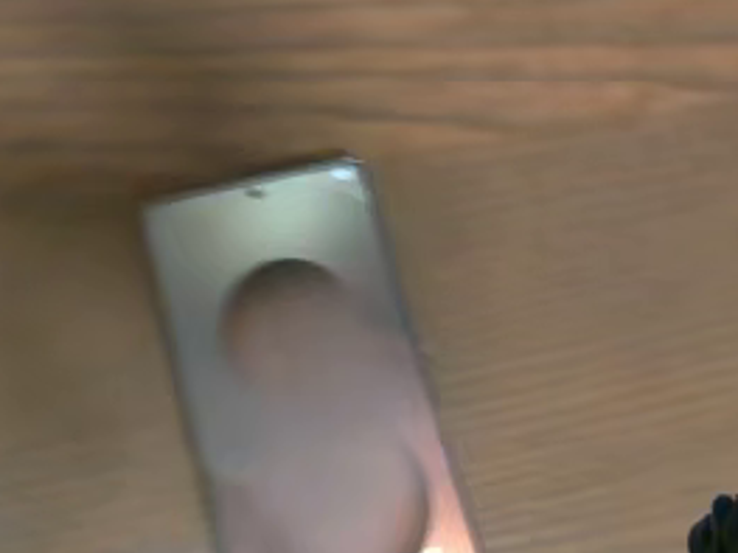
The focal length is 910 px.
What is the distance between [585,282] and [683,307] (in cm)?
3.6

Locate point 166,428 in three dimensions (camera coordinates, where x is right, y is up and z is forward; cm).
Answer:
(-6.2, -4.6, 27.6)

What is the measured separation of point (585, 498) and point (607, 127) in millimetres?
133

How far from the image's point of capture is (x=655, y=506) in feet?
1.015

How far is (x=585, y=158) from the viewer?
1.108ft

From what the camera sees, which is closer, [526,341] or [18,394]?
[18,394]

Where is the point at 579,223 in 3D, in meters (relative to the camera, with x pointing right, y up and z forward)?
(0.073, 0.019, 0.330)

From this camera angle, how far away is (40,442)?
0.870 ft

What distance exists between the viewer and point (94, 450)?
269mm

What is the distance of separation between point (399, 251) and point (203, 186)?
69mm

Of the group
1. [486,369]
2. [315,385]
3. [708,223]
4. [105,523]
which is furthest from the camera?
[708,223]

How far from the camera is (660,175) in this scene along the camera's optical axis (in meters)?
0.344

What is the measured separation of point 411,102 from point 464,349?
89 millimetres

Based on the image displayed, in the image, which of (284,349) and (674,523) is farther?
(674,523)

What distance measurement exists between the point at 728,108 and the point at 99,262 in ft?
0.792

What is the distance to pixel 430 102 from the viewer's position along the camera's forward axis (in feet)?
1.075

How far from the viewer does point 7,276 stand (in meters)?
0.274

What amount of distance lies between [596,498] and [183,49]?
0.202 m

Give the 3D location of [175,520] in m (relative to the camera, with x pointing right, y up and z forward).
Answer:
(-0.058, -0.072, 0.271)

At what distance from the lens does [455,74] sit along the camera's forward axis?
334 mm

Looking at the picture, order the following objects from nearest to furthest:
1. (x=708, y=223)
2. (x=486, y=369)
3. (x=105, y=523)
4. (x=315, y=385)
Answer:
(x=105, y=523), (x=315, y=385), (x=486, y=369), (x=708, y=223)

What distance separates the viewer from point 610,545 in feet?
0.991
